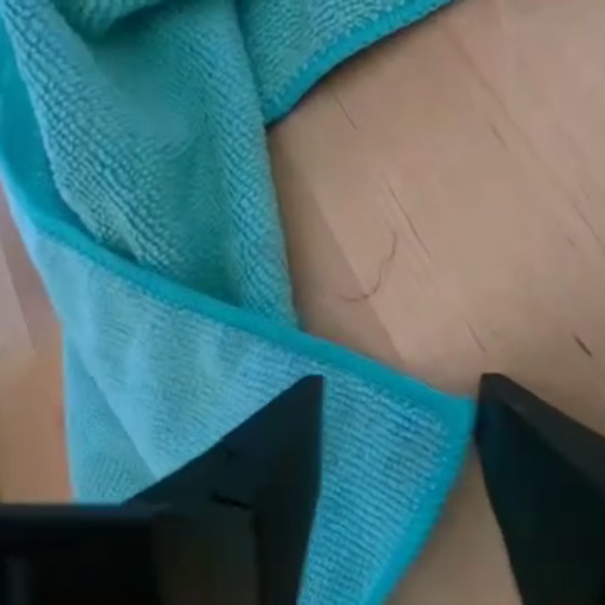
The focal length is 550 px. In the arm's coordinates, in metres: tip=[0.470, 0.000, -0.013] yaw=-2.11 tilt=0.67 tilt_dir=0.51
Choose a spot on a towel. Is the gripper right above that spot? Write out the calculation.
Towel: pixel (399, 427)
Where the gripper would land: (404, 403)
Offset right in the picture ≈ 0.005 m
Offset up in the picture ≈ -0.002 m
Picture right, in the arm's axes = (cos(yaw), sin(yaw)) = (cos(-2.11), sin(-2.11)) = (-0.513, -0.858)
Picture up, in the arm's axes = (-sin(yaw), cos(yaw)) = (0.858, -0.513)
Move = offset right · picture right + offset up · picture up = 0.005 · (-0.513, -0.858) + (-0.002) · (0.858, -0.513) = (-0.004, -0.003) m
Target = tip + move = (0.470, 0.000) + (-0.004, -0.003) = (0.466, -0.003) m
Distance to move = √((-0.004)² + (-0.003)²) = 0.005 m
Lined up (within 0.02 m)? 0.005 < 0.02, so yes
